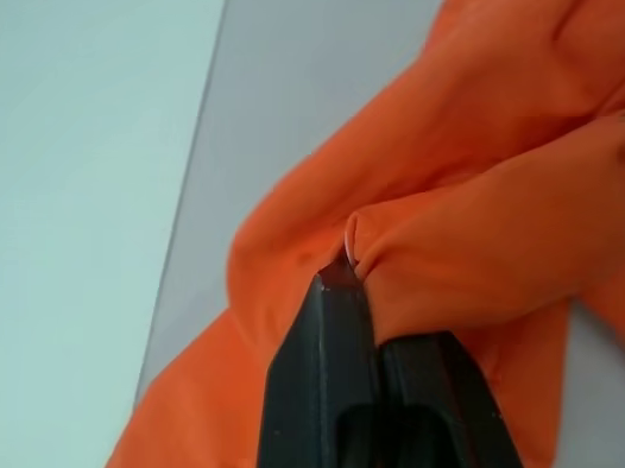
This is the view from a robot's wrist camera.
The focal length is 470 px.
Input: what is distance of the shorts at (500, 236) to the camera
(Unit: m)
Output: It's roughly 0.071 meters from the lens.
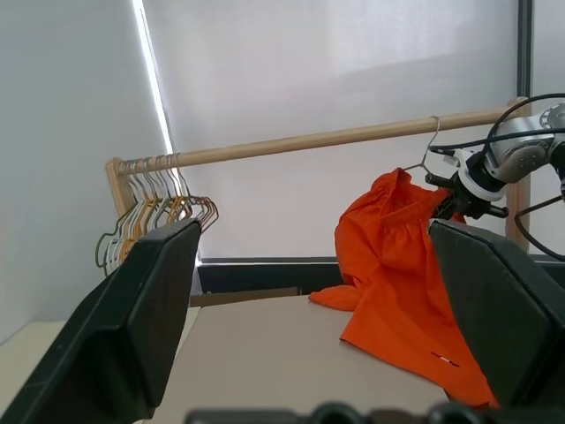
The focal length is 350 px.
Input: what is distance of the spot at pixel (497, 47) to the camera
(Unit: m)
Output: It's roughly 1.002 meters from the lens.
